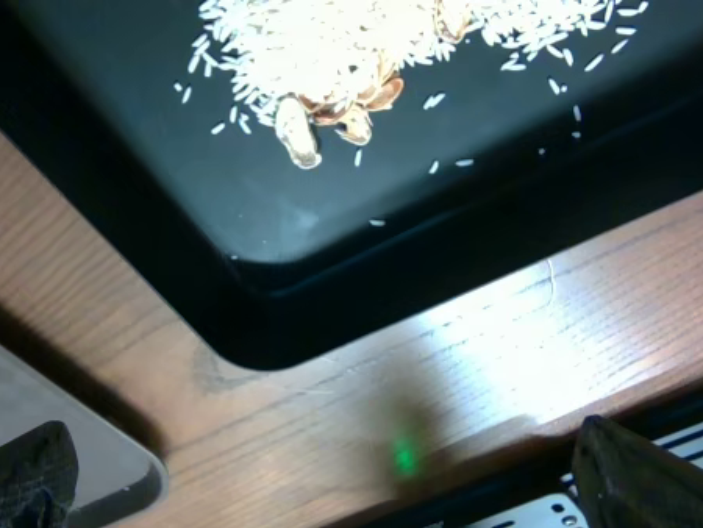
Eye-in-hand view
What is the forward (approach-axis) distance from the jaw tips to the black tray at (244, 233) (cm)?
About 13.6 centimeters along the axis.
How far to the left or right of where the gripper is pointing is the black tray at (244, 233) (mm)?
31 millimeters to the left, more or less.
